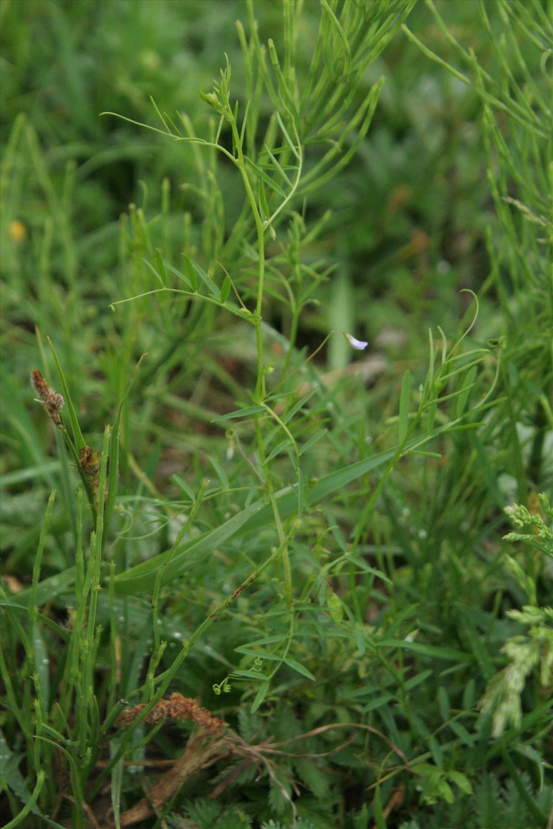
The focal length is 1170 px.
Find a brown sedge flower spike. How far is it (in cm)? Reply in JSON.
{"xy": [47, 397], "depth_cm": 42.9}
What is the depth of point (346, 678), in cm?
51.1
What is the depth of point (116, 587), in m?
0.477
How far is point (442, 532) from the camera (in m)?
0.546
